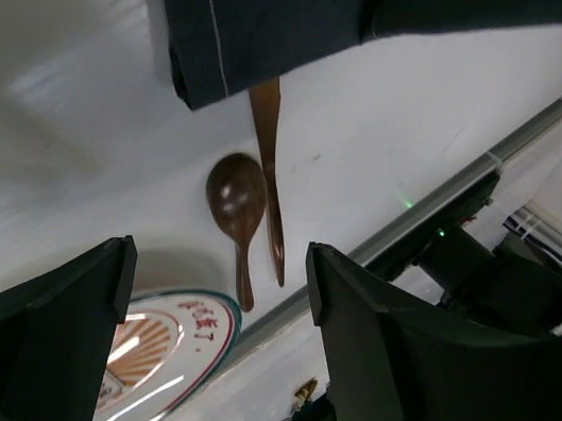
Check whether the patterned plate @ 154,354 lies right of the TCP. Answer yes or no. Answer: no
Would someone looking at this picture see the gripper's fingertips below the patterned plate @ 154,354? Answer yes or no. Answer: no
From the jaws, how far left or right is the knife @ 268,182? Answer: 2.3 cm right
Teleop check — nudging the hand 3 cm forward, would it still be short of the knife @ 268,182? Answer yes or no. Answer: yes
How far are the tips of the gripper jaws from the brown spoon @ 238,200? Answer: 5.6 cm
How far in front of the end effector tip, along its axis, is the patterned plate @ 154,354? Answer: 1.6 cm
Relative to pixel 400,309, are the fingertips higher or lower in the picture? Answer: higher
